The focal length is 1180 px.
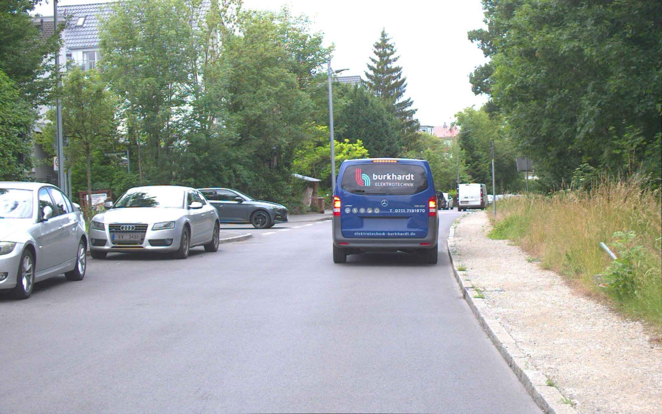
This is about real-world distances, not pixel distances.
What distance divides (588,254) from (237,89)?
41.3 meters

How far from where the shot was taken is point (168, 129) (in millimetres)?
50077

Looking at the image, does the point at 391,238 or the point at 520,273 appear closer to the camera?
the point at 520,273

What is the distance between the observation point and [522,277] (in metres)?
16.9

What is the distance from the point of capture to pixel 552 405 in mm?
7709

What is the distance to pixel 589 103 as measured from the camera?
35.5 metres

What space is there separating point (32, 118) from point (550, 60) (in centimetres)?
1663

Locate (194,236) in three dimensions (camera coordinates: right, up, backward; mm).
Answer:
(-2546, -631, -22351)

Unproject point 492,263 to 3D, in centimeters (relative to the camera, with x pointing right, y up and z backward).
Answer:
(279, -102, -2006)

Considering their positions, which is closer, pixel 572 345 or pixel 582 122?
pixel 572 345

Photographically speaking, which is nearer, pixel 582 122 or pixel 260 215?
pixel 582 122

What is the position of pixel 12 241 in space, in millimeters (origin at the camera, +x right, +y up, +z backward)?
(-3713, -448, -13877)

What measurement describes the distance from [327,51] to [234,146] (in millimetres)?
10111

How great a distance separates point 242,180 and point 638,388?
44816 millimetres

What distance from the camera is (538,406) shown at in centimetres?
818

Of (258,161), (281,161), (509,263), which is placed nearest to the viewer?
(509,263)

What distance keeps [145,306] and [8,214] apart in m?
4.25

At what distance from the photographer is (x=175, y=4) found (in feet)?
166

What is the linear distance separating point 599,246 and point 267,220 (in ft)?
87.0

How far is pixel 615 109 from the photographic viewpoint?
3326 centimetres

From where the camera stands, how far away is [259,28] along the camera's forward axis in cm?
5176

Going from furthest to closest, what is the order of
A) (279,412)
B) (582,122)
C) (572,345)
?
(582,122) → (572,345) → (279,412)

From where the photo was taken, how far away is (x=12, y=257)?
548 inches
